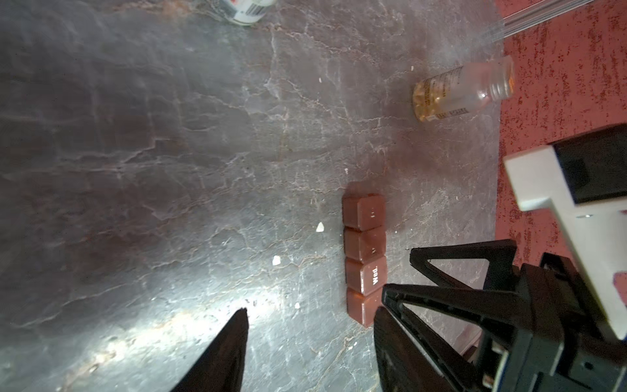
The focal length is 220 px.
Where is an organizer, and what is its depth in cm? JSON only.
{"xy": [364, 237], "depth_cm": 20.1}
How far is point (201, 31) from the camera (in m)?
0.14
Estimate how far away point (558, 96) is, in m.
0.54
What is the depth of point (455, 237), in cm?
40.2
